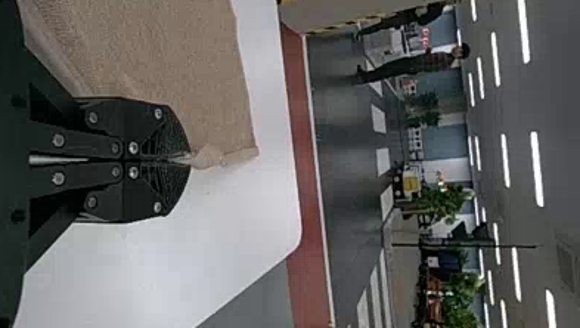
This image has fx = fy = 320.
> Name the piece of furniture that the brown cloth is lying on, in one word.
Table
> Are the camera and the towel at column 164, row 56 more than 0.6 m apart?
No.
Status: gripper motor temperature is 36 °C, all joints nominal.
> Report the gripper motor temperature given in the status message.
The gripper motor temperature is 36 °C.
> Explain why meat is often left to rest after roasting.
Resting lets the juices settle back through the meat so it stays moist when sliced.
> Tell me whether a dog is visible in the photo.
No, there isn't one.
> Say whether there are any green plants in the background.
Yes, there are some.
